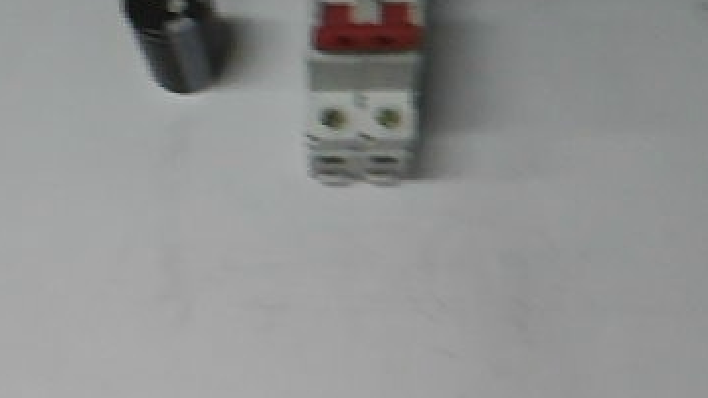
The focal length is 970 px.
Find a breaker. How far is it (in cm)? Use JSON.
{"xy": [364, 54], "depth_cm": 29.2}
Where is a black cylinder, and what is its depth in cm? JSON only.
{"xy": [180, 34], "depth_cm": 32.4}
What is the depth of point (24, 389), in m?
0.342
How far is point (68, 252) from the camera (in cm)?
35.4
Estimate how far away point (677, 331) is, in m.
0.331
